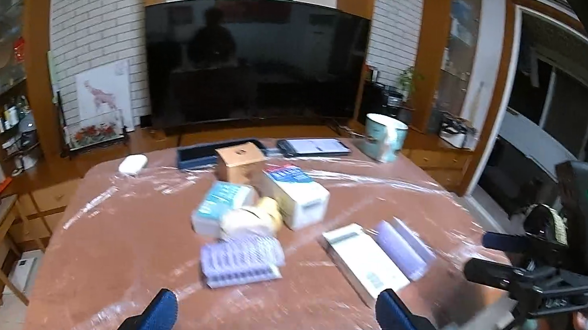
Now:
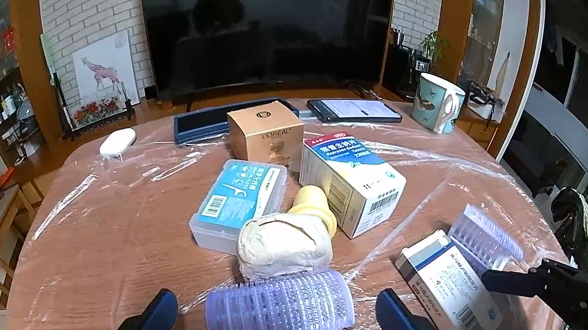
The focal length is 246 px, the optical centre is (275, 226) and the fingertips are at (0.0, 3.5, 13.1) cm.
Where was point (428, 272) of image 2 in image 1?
[340, 246]
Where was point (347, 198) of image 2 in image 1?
[288, 203]
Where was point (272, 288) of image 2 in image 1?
[237, 242]
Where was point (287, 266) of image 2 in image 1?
[246, 232]
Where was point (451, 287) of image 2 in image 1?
[358, 256]
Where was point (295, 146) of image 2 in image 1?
[260, 174]
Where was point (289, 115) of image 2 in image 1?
[257, 153]
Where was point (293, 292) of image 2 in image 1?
[249, 243]
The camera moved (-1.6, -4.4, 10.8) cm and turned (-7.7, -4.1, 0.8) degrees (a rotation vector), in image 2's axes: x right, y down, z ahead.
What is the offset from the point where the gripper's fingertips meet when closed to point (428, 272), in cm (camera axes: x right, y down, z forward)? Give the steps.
In image 1: (340, 246)
Lens distortion: too large to triangulate
Estimated depth ≈ 14.4 cm
Right of the camera ≈ 10.6 cm
Down from the camera ≈ 3.2 cm
From the fingertips = (right, down, depth) − fingertips = (10.6, 3.2, 14.4) − (0.0, 3.5, 13.1) = (10.6, -0.3, 1.3) cm
Would the fingertips close on that exact spot? no
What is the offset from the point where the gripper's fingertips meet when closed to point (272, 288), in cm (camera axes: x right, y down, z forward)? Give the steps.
In image 1: (237, 242)
Lens distortion: small
Corrected for the turn = (237, 242) rotated by (7.7, 4.1, -0.8) degrees = (255, 209)
Disparity in y = 209 − 288 = -79 px
Pixels from centre = 209 − 226 = -17 px
Depth = (focal length × move down − pixels from centre × move ahead) ÷ disparity = (246 × (-4.4) − (-17) × 10.8) ÷ (-79) = (-1082.4 − (-183.6)) ÷ (-79) = -898.8 ÷ (-79) = 11.4 cm
Right of the camera = (x − centre x) × depth ÷ focal length = (272 − 275) × 11.4 ÷ 246 = -0.1 cm
Down from the camera = (y − centre y) × depth ÷ focal length = (288 − 226) × 11.4 ÷ 246 = 2.9 cm
From the fingertips = (right, down, depth) − fingertips = (-0.1, 2.9, 11.4) − (0.0, 3.5, 13.1) = (-0.1, -0.6, -1.7) cm
Would the fingertips close on that exact spot? maybe
